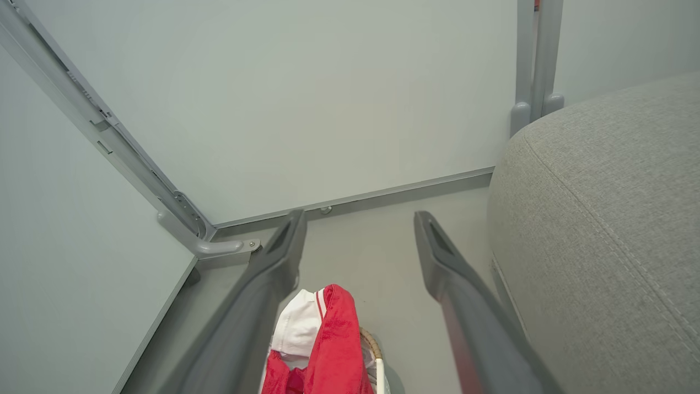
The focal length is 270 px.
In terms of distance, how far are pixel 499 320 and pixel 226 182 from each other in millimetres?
836

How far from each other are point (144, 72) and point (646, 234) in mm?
870

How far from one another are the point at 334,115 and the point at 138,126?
522 mm

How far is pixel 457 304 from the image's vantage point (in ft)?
0.230

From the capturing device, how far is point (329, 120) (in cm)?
65.1

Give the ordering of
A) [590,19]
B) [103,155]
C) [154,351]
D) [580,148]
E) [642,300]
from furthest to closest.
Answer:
1. [154,351]
2. [103,155]
3. [590,19]
4. [580,148]
5. [642,300]

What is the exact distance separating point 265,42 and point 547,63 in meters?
0.581

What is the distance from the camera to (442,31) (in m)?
0.519

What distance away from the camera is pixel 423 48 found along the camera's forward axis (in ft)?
1.774

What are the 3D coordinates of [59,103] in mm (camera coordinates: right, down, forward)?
(-613, -197, 535)

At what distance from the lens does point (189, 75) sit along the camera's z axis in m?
0.604

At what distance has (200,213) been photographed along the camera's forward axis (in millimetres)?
882

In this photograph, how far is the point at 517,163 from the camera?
347mm

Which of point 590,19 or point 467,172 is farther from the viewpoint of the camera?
point 467,172

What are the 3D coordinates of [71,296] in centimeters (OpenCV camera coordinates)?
(-54.6, 19.6, 50.3)

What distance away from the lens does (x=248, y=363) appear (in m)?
0.061

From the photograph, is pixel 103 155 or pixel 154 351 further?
pixel 154 351

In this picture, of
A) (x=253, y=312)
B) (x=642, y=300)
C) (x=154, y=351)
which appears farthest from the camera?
(x=154, y=351)

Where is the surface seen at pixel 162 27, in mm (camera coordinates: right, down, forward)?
(-387, -351, 539)

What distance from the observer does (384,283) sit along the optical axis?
629 millimetres

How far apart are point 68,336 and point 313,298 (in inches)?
19.35

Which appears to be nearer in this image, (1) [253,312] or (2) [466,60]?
(1) [253,312]

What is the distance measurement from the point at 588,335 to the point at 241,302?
0.285m
